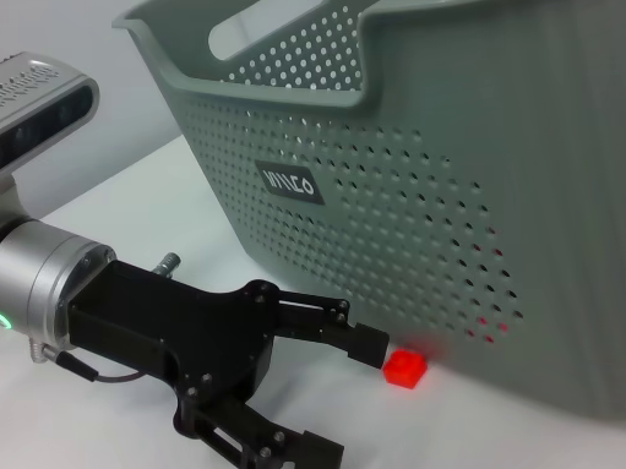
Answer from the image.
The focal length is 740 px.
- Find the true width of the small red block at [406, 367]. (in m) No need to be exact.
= 0.02
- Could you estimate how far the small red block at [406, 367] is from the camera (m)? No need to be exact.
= 0.38
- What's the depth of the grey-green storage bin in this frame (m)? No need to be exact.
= 0.27
